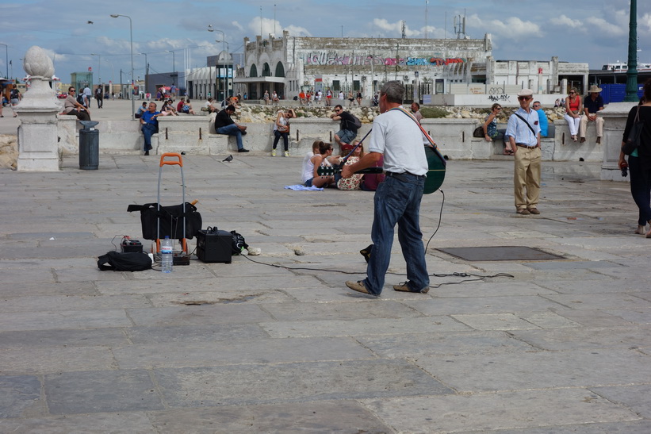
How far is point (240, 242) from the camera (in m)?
9.172
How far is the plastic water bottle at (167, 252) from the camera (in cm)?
828.1
